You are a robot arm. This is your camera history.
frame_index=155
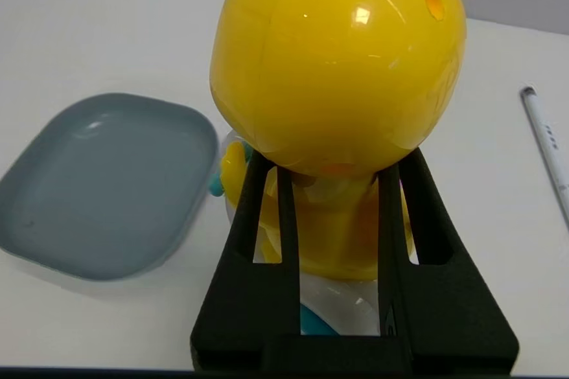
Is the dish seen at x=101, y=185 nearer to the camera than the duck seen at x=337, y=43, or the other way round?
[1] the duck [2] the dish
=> 1
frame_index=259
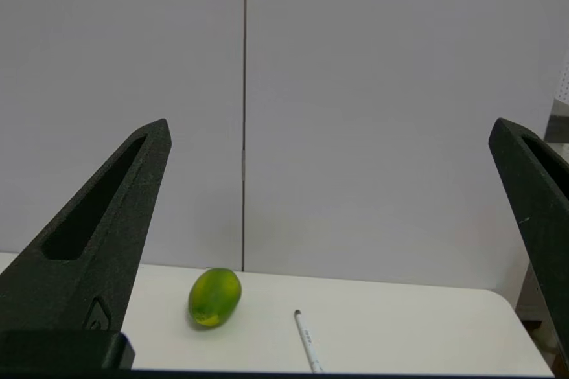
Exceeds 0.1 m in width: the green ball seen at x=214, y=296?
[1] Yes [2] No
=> 2
